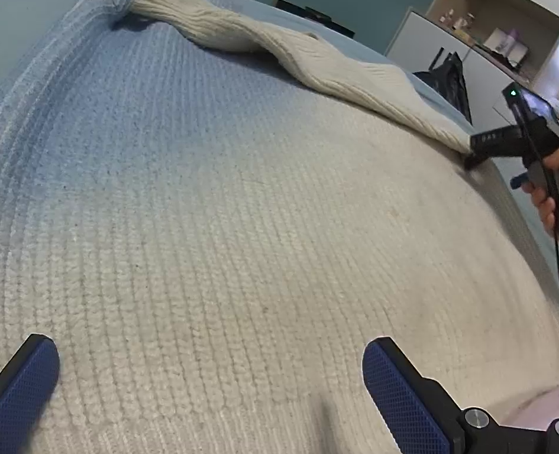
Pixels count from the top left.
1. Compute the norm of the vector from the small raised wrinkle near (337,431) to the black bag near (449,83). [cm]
around 153.4 cm
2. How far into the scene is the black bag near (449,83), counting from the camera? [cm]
around 131.9 cm
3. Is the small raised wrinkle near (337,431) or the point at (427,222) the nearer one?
the small raised wrinkle near (337,431)
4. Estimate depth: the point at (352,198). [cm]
around 24.9 cm
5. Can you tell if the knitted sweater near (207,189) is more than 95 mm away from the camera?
yes
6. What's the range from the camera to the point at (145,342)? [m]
around 0.116 m
